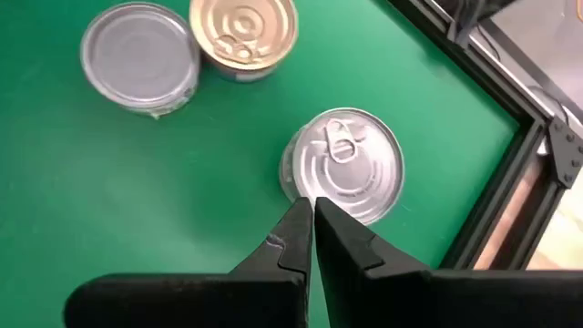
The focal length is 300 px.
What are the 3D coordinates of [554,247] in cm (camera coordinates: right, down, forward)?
(29.3, 9.5, 32.5)

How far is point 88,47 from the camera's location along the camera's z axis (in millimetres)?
223

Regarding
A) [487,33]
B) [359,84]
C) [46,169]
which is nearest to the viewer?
[46,169]

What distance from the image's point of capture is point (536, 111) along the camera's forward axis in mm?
335

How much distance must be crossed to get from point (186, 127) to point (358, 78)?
0.18m

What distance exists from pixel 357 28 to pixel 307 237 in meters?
0.29

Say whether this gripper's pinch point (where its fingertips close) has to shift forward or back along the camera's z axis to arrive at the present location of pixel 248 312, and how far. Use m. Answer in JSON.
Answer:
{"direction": "back", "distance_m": 0.073}

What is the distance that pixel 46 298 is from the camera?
230mm

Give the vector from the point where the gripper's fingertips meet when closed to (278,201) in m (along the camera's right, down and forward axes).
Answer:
(-0.021, 0.018, 0.166)

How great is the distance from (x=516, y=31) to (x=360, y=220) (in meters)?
0.36

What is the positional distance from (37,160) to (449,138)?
387 millimetres

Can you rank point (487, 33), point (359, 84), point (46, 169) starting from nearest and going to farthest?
1. point (46, 169)
2. point (359, 84)
3. point (487, 33)

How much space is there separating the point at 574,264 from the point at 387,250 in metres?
0.41

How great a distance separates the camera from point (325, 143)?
21.6 centimetres

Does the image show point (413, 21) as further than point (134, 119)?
Yes

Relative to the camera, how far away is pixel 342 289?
0.07m

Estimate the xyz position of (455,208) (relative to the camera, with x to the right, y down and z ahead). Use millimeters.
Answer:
(176, 49, 313)

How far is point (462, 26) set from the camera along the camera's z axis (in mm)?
309

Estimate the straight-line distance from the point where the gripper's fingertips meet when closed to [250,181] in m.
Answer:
0.17

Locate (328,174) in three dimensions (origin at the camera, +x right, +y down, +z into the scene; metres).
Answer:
(0.028, 0.009, 0.215)

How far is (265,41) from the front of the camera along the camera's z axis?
9.66 inches

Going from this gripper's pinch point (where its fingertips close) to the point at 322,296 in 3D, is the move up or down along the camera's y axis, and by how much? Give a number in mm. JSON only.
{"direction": "down", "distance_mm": 107}

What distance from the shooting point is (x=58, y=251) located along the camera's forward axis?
235mm

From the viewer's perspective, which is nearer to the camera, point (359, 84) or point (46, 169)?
point (46, 169)

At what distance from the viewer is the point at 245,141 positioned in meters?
0.27

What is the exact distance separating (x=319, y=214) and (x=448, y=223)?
27.4 cm

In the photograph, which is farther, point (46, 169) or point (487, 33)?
point (487, 33)
